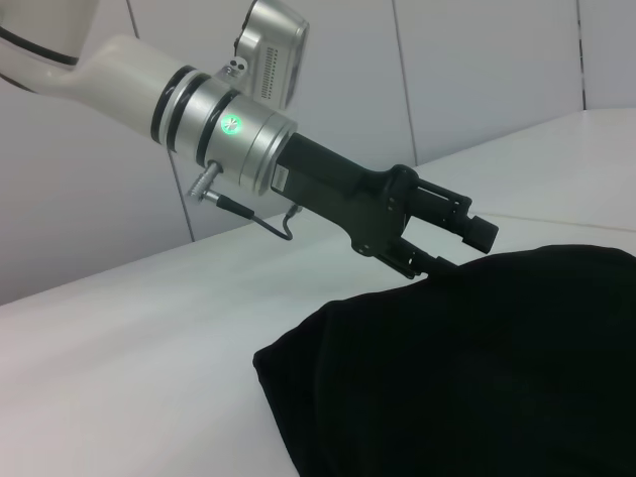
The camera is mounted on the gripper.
### distance from camera to the spot at pixel (263,250)?
A) 39.6 centimeters
B) 71.3 centimeters
B)

### Please determine whether the spot at pixel (608,424) is closer to the camera than the spot at pixel (369,62).
A) Yes
B) No
A)

### Depth to the spot at pixel (339,248), please.
A) 187.6 centimeters
B) 66.0 centimeters
C) 111.3 centimeters
B)

### For my depth test, please say which of the spot at pixel (484,319) and the spot at pixel (311,90) is the farther object.
A) the spot at pixel (311,90)
B) the spot at pixel (484,319)
A)

### Estimate the distance that separates the spot at pixel (409,61) and the spot at pixel (339,248).
A) 48.0 centimeters
B) 24.9 centimeters
A)

